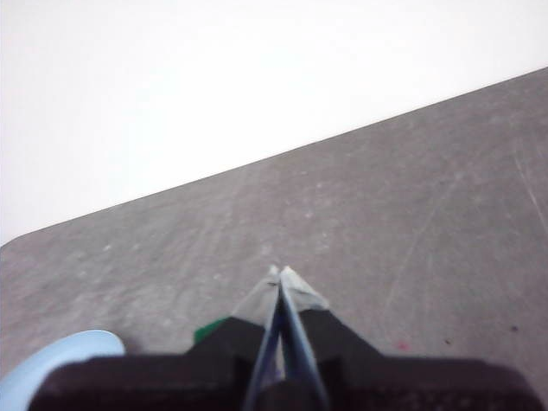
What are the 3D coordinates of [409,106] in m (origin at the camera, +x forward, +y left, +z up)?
(0.747, -0.260, 0.190)

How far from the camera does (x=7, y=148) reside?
0.879 meters

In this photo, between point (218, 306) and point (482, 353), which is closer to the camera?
point (482, 353)

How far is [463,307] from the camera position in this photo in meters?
0.345

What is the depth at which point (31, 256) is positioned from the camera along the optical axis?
0.859 meters

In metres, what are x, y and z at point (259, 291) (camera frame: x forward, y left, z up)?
(0.111, 0.004, -0.024)

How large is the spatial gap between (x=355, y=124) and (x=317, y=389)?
2.437 feet

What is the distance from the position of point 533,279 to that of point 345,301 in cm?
17.1

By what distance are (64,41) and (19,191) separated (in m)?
0.399

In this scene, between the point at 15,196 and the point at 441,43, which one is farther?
the point at 15,196

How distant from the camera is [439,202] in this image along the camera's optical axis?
0.481 m

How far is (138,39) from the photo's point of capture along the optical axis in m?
0.727

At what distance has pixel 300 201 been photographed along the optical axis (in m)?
0.615

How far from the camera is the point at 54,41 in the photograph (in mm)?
741

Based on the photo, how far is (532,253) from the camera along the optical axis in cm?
36.4

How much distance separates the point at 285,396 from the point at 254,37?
0.713 m

